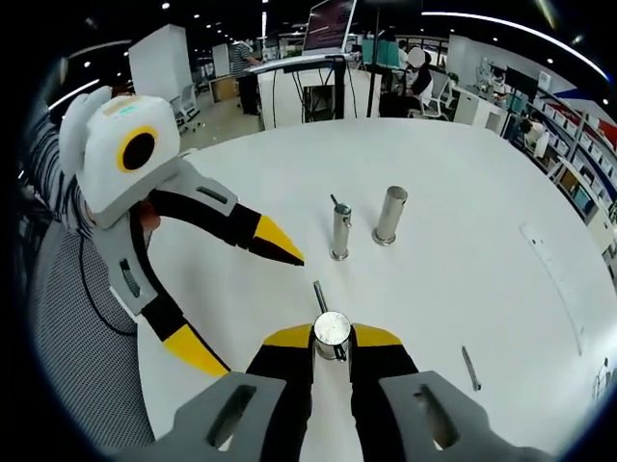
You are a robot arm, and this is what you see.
<question>Out of the loose spare cotter pin near column 469, row 368 and the surface at column 460, row 168, which is closer in?</question>
<answer>the loose spare cotter pin near column 469, row 368</answer>
<question>Tell me how far it is between the loose spare cotter pin near column 469, row 368 and the surface at column 327, row 166. Roughly is fine. Write numbers in words.</question>
<answer>three hundred twenty-eight millimetres</answer>
<question>Would you say the surface at column 196, row 270 or the surface at column 224, row 199 is farther from the camera?</question>
<answer>the surface at column 196, row 270</answer>
<question>What depth does the camera see the surface at column 185, row 229 at? Roughly is fine. Write numbers in words.</question>
<answer>two hundred thirty-three millimetres</answer>
<question>Which one is closer up, the surface at column 360, row 284 or the surface at column 327, row 166?</question>
<answer>the surface at column 360, row 284</answer>
<question>What depth would a depth sensor at the camera report for the surface at column 407, row 261? Roughly is fine. Write numbers in words.</question>
<answer>one hundred ninety-nine millimetres</answer>
<question>How much is the distance from the surface at column 196, row 270 to the surface at column 360, row 284? Roughly is fine. Write numbers in words.</question>
<answer>one hundred seventy-five millimetres</answer>
<question>Based on this photo, what's the distance between the surface at column 185, row 229 and the surface at column 460, row 168? Roughly is fine. Write numbers in words.</question>
<answer>four hundred eighty-seven millimetres</answer>
